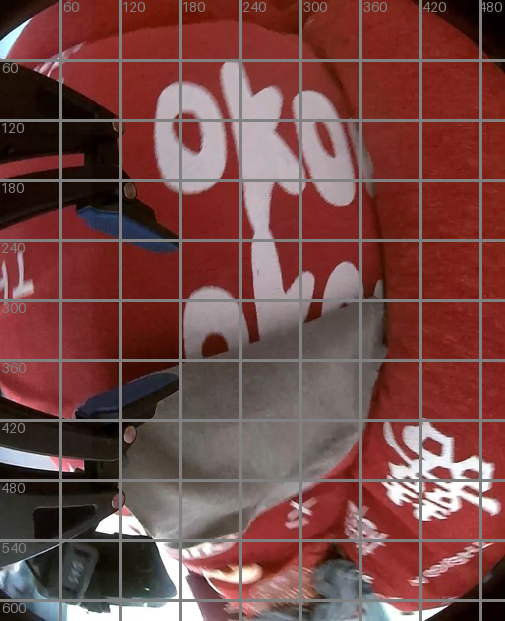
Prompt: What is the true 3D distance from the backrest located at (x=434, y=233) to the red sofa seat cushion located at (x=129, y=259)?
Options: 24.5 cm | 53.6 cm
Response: 24.5 cm

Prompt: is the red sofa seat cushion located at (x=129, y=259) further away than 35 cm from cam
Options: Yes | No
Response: No

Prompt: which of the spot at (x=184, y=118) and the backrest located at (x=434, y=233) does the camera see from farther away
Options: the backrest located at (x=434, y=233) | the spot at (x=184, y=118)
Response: the spot at (x=184, y=118)

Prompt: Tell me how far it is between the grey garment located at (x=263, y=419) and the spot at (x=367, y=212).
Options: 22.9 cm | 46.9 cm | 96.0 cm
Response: 22.9 cm

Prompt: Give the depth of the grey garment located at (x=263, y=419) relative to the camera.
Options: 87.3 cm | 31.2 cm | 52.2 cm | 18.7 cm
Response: 18.7 cm

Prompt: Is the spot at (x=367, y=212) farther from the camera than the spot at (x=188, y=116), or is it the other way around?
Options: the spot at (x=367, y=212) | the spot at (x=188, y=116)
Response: the spot at (x=367, y=212)

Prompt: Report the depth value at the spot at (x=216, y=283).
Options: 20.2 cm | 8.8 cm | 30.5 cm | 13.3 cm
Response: 20.2 cm

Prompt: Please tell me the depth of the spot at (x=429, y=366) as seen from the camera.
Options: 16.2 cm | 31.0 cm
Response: 16.2 cm

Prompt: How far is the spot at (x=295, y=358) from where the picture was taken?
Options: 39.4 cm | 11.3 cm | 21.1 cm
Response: 21.1 cm

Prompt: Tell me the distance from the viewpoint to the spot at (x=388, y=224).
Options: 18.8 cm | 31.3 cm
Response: 18.8 cm

